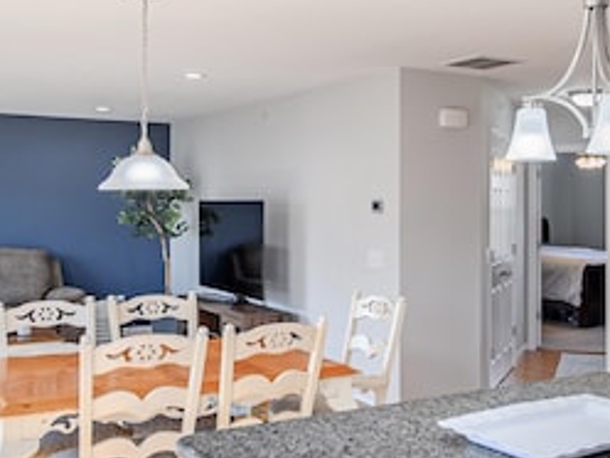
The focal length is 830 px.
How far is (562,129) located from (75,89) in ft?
17.3

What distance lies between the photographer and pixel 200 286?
7956mm

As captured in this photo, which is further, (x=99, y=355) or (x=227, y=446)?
(x=99, y=355)

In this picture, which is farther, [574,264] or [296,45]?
[574,264]

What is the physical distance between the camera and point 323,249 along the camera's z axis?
246 inches

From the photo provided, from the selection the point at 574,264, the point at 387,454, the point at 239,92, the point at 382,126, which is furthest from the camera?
the point at 574,264

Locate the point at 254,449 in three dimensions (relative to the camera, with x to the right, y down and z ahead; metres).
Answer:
(-0.11, 0.49, 1.89)

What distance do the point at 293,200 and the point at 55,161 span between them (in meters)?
3.17

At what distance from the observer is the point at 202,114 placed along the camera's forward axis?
8.45 m

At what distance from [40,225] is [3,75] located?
298 centimetres

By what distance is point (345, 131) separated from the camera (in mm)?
5954

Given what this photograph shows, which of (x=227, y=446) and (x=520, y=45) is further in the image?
(x=520, y=45)

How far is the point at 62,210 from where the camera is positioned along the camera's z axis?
869 centimetres

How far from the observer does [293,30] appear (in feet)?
14.1

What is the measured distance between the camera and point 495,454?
6.01ft

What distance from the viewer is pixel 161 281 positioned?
30.2 feet

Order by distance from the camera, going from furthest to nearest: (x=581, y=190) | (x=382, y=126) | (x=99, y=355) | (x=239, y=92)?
1. (x=581, y=190)
2. (x=239, y=92)
3. (x=382, y=126)
4. (x=99, y=355)

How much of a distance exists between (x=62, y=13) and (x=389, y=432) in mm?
2810

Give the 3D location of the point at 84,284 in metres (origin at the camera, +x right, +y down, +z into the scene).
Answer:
(-2.29, 0.57, 8.85)

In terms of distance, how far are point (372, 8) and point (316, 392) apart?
1756 mm

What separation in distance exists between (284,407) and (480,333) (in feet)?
8.05

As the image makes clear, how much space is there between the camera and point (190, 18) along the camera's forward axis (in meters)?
4.02

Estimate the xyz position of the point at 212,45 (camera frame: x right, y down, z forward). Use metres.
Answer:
(-0.52, -1.05, 4.70)
